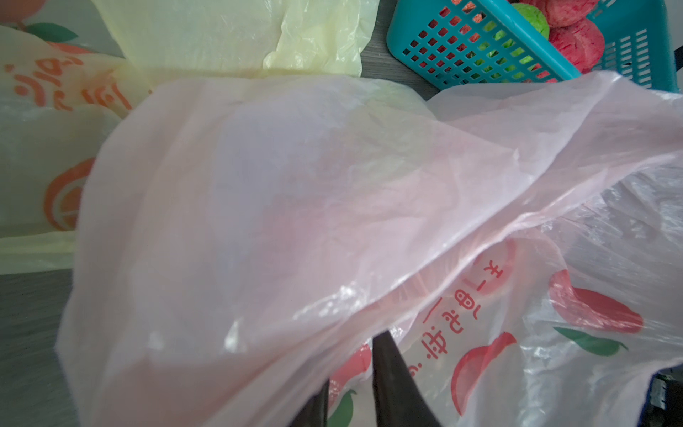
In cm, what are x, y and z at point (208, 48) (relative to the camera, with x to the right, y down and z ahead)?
(-7.7, -8.4, 13.4)

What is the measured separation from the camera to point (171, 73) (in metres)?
0.130

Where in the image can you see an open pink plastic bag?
(295, 185)

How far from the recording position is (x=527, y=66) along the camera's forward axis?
186 mm

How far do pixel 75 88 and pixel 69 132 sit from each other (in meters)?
0.022

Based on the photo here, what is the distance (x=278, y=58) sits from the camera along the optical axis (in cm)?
15.1

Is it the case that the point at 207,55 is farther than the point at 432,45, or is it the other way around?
the point at 432,45

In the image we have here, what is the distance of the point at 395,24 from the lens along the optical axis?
0.218 metres

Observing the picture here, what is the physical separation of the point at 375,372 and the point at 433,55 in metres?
0.250

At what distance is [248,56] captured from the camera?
0.143 meters

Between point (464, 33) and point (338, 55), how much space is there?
10.4 cm

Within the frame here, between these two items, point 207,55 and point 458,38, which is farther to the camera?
point 458,38

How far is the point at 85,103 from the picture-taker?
12.4cm

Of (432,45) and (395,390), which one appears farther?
(432,45)

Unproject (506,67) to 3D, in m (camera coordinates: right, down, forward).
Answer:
(0.134, -0.109, 0.198)

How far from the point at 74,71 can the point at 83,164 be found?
0.045 meters

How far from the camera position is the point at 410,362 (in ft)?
0.496

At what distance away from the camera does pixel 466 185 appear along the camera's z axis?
0.075m
